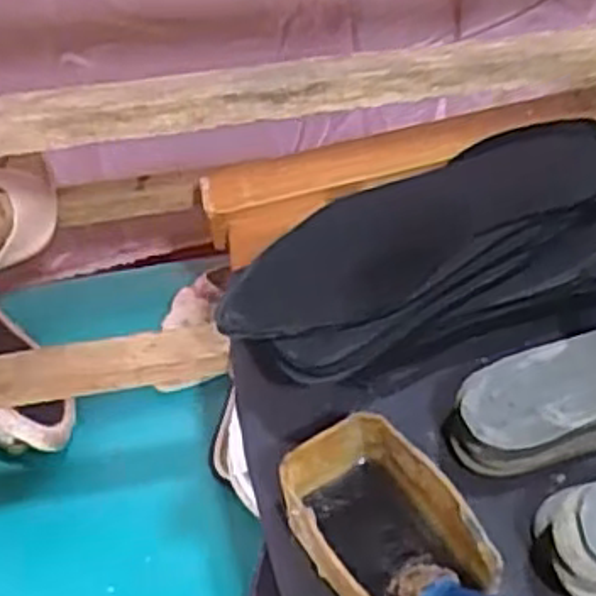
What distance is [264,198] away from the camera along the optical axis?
0.715 metres

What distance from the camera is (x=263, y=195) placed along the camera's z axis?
715 millimetres

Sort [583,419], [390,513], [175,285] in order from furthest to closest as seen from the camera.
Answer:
[175,285] > [390,513] > [583,419]

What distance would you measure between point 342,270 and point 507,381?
0.114 metres

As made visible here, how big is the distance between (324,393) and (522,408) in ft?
0.476

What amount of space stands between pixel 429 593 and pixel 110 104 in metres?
0.305

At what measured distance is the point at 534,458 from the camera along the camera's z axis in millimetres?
539

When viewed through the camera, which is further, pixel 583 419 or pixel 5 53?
pixel 5 53

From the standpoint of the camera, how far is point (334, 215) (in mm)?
573

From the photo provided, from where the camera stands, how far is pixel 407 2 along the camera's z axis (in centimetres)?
103.7

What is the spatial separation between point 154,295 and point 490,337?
448 millimetres

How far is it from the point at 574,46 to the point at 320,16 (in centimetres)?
55.0

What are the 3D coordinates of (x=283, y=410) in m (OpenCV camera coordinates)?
(-0.009, 0.073, 0.611)

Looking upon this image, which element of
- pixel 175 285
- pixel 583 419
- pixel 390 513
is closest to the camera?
pixel 583 419

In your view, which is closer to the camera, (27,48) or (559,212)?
(559,212)

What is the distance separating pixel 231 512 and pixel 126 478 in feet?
0.357

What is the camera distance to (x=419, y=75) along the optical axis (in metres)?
0.518

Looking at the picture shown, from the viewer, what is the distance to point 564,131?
59.5 cm

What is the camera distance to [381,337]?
1.732 feet

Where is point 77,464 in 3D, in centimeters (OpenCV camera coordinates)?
(-20.3, 15.5, 89.6)

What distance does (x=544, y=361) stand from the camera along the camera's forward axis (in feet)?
1.733

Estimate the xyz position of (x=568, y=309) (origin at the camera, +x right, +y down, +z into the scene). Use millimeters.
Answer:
(183, 7, 629)

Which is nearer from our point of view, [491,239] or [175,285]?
[491,239]
